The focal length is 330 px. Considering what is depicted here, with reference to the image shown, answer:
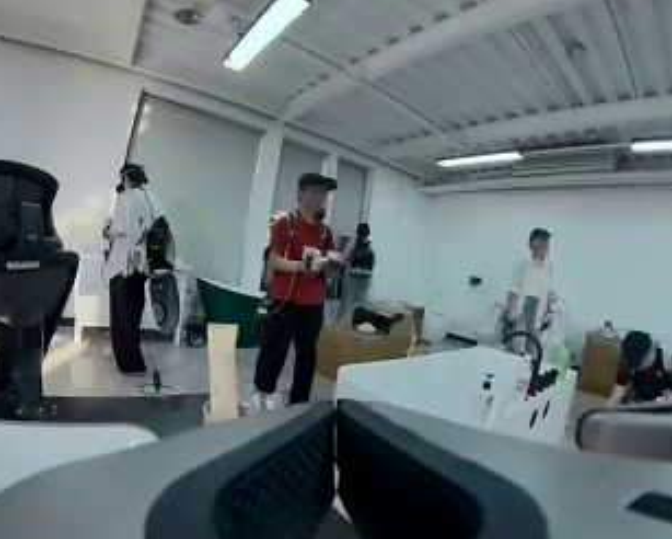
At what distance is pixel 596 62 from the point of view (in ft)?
6.451

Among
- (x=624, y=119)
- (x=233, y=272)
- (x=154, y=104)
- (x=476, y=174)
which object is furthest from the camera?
(x=476, y=174)

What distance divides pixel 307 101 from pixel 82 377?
3400 millimetres

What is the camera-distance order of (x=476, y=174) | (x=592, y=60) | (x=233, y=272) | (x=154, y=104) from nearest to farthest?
(x=592, y=60) < (x=154, y=104) < (x=233, y=272) < (x=476, y=174)

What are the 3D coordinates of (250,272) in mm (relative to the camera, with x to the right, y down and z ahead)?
(-1077, 48, 4102)

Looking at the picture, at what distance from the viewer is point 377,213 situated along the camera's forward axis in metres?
4.900

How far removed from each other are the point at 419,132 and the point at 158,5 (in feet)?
10.894

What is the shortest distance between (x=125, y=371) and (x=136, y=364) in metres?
0.101

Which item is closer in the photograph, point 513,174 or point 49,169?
point 49,169

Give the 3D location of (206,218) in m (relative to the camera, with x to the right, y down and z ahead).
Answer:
(-1.525, -0.595, 3.713)

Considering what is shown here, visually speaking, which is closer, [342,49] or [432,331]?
[342,49]

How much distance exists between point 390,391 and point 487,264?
3863mm

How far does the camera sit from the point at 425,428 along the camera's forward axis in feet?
0.293

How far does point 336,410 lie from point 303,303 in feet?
6.642

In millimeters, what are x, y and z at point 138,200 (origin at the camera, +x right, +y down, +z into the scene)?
(-1405, -474, 2117)

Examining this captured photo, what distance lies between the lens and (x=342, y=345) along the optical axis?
2.875 meters

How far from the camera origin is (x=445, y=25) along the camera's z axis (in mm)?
1963

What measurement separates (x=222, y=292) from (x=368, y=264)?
84.57 inches

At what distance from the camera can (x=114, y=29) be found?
226.6cm

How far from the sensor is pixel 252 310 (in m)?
3.340

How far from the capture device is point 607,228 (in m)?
3.430

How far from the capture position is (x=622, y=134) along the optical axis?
2.889 m
